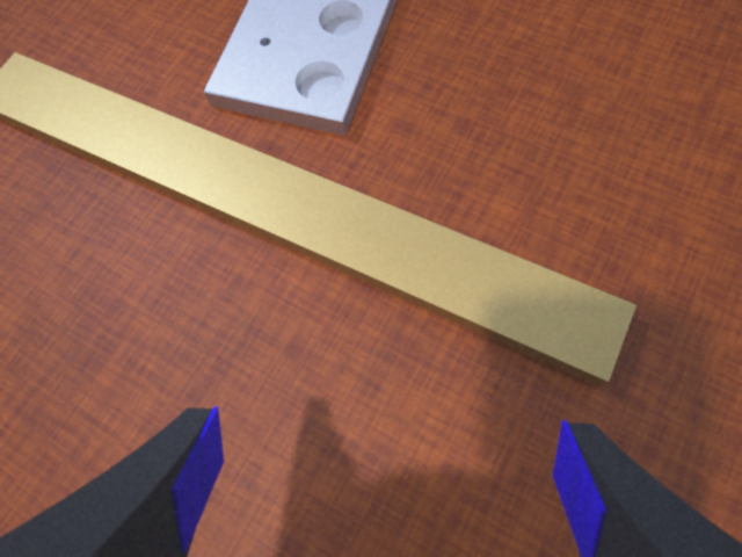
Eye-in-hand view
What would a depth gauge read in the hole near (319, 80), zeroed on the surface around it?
approx. 0.6 cm
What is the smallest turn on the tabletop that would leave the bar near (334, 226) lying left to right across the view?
approx. 27 degrees
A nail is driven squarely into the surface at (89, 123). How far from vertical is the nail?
approx. 0 degrees
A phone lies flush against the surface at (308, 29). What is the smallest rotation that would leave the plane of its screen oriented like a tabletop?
approx. 0 degrees
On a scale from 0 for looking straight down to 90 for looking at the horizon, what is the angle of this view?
approx. 21 degrees
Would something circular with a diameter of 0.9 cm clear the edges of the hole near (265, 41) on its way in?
no
